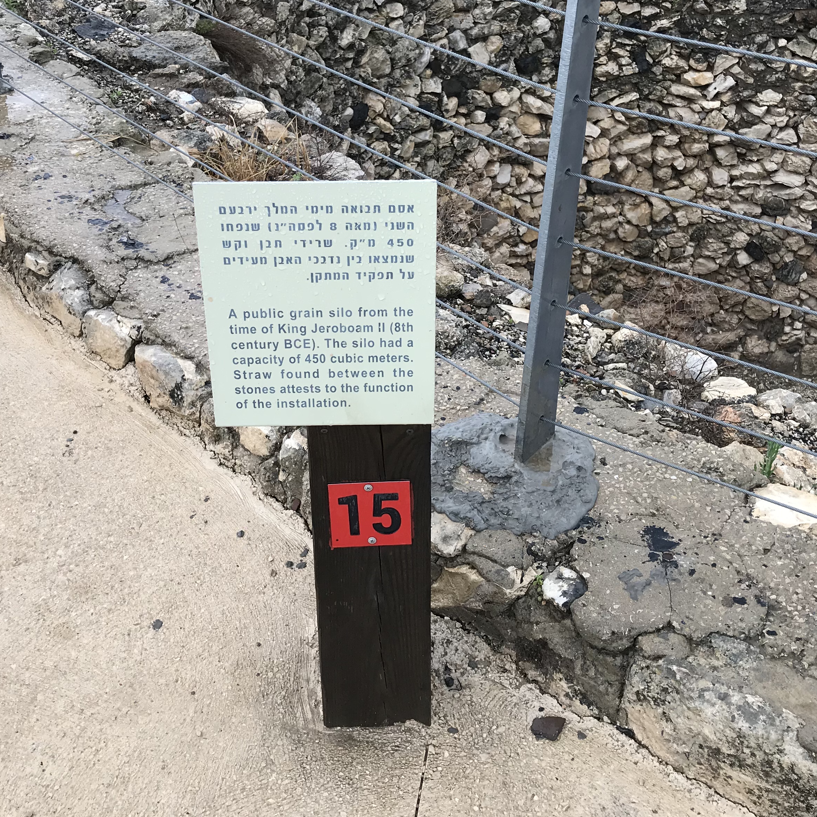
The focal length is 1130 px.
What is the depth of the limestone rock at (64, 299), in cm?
228.0
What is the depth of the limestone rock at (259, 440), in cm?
194.0
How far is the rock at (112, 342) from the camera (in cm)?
214.0
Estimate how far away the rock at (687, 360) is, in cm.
209.0
